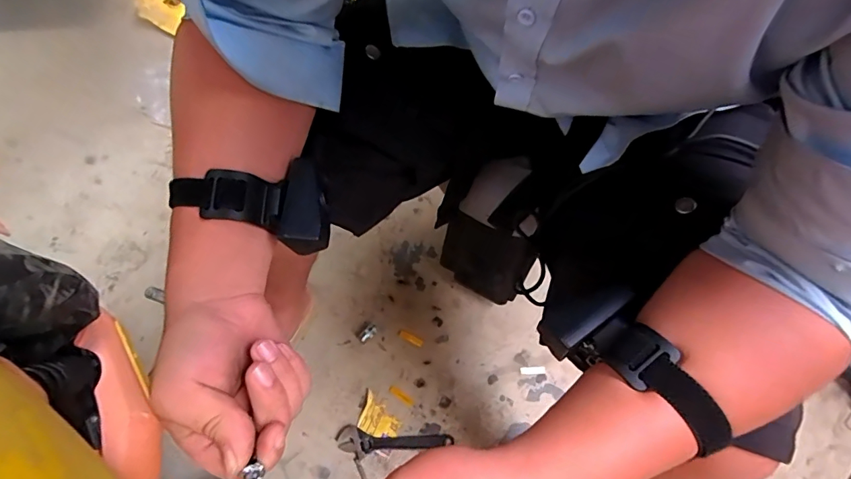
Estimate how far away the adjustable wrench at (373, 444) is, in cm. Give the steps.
Edge pixels: (338, 433), (454, 444)
Physical span across the view ≈ 19.7 cm
Span in the image = sqrt((454 - 338)^2 + (444 - 433)^2) = 117 px
Focal length ≈ 440 px
Distance from the camera = focal length * physical span / span in the image = 440 * 19.7 / 117 = 74.1 cm
